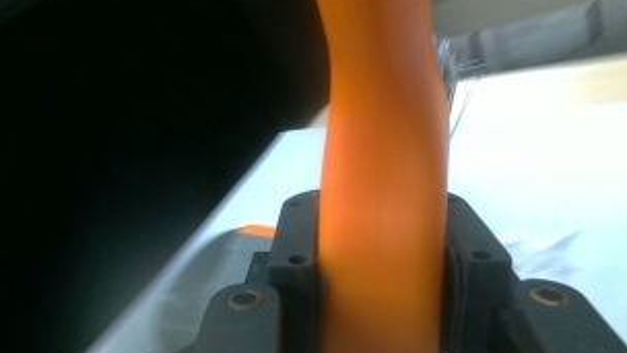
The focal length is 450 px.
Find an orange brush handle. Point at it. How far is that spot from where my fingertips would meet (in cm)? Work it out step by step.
Where the fingertips would meet: pixel (364, 225), depth ≈ 11.2 cm
Orange brush handle: pixel (386, 155), depth ≈ 8.0 cm
Forward = object depth - fingertip depth = 8.0 - 11.2 = -3.2 cm
Right of the fingertips ≈ 0.1 cm
Down from the fingertips ≈ -1.4 cm
Distance = sqrt(forward^2 + right^2 + down^2) = sqrt((-3.2)^2 + 0.1^2 + (-1.4)^2) = 3.5 cm
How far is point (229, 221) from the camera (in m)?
0.502
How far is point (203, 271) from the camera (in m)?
0.423
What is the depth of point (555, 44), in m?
1.647
